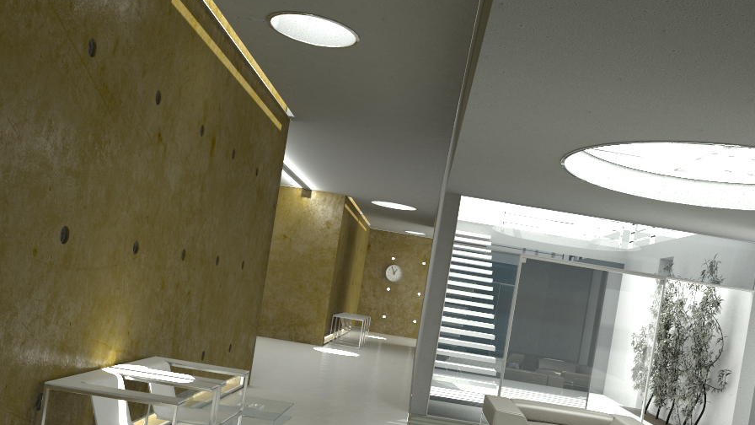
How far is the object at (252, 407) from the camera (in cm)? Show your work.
Opposite edges: (241, 407), (264, 407)
Real size ≈ 19.2 cm
Size in pixels = 264 − 241 = 23 px
Focal length ≈ 750 px
Distance = focal length × real size ÷ size in pixels = 750 × 19.2 ÷ 23 = 626.1 cm
